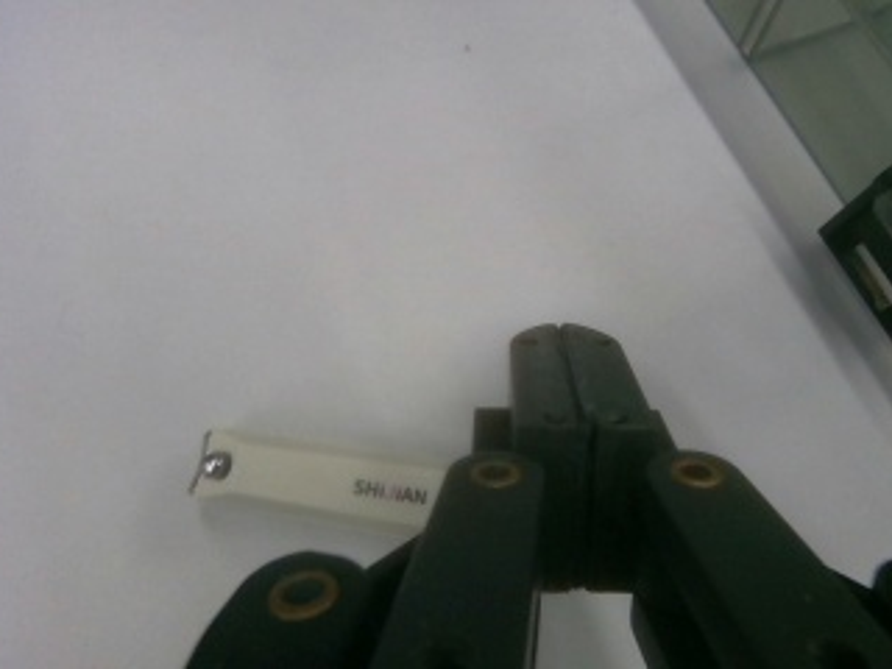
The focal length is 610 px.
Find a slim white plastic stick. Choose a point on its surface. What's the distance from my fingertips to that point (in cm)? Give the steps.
Where the fingertips would meet: pixel (551, 369), depth: about 11.2 cm
Slim white plastic stick: pixel (366, 489), depth: about 9.2 cm
Forward = object depth - fingertip depth = 9.2 - 11.2 = -2.0 cm
Right of the fingertips: about -3.0 cm
Down from the fingertips: about 1.7 cm
Total distance = sqrt(forward^2 + right^2 + down^2) = sqrt((-2.0)^2 + (-3.0)^2 + 1.7^2) = 4.0 cm
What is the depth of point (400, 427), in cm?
11.3
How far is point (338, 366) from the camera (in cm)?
11.6
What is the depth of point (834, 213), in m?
0.13
